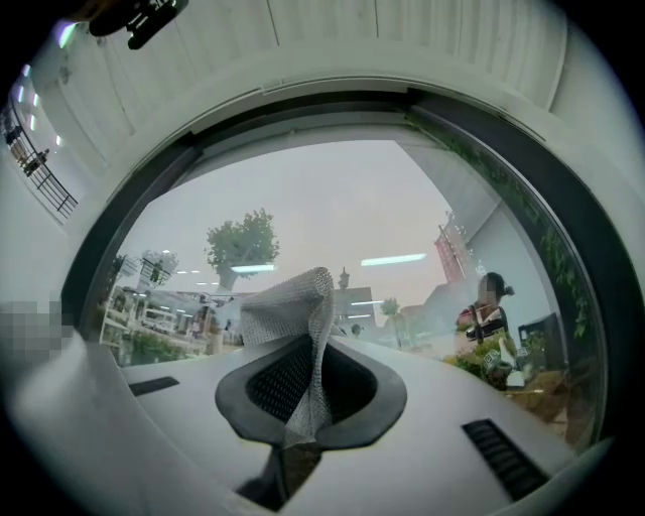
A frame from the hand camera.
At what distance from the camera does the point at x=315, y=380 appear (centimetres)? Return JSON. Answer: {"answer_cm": 9}
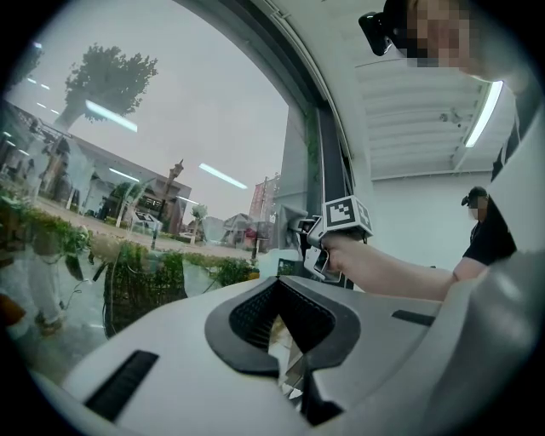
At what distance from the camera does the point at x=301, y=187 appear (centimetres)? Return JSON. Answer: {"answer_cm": 77}
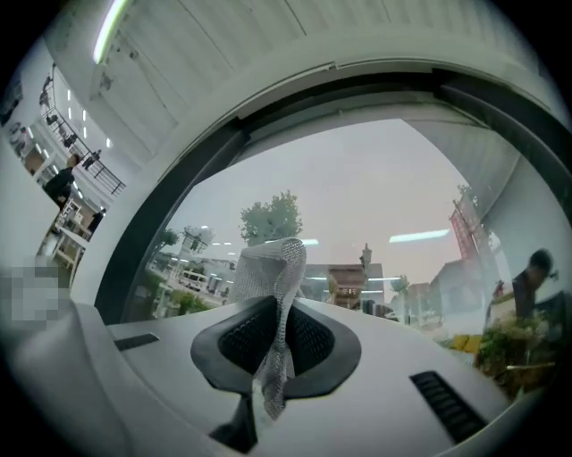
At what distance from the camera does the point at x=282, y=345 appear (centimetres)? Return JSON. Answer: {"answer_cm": 9}
